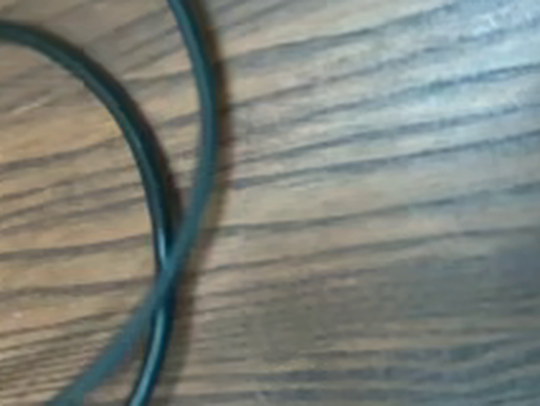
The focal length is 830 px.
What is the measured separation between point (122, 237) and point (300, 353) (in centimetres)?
5.0

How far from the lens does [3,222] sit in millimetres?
203

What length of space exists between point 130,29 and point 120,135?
0.078 feet

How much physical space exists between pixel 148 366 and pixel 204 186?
45mm

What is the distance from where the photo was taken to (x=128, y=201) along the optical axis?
190 mm

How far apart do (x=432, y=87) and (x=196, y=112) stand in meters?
0.05

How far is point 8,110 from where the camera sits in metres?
0.20

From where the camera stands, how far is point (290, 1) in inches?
6.71

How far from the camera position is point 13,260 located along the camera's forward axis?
20.4 centimetres

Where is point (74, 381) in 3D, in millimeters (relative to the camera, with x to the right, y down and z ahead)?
(-49, 44, 201)

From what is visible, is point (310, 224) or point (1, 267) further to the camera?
point (1, 267)

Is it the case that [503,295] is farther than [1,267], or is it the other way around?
[1,267]

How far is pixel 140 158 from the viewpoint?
18.3 centimetres

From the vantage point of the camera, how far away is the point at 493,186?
16.1 cm

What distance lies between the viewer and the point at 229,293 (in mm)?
183

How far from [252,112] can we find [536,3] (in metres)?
0.06

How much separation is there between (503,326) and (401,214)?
0.03 metres

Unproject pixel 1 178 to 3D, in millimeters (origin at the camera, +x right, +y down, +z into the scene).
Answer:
(-67, -6, 202)

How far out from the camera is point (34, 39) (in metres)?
0.19

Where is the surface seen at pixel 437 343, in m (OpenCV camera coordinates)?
(0.034, 0.029, 0.168)
